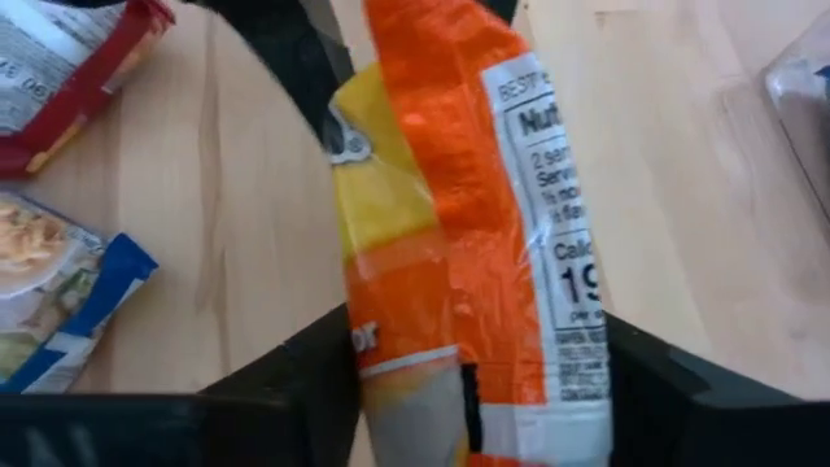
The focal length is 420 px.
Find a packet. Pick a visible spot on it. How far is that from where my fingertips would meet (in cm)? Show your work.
Where the fingertips would meet: at (458, 307), depth ≈ 10.9 cm
Packet: at (476, 315), depth ≈ 6.5 cm
Ahead = object depth − fingertip depth = 6.5 − 10.9 = -4.4 cm
Right of the fingertips ≈ -0.1 cm
Down from the fingertips ≈ -0.6 cm
Total distance = √(ahead² + right² + down²) = √((-4.4)² + (-0.1)² + (-0.6)²) = 4.4 cm
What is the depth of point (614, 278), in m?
0.214
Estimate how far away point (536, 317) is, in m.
0.063
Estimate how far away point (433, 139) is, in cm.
6.7
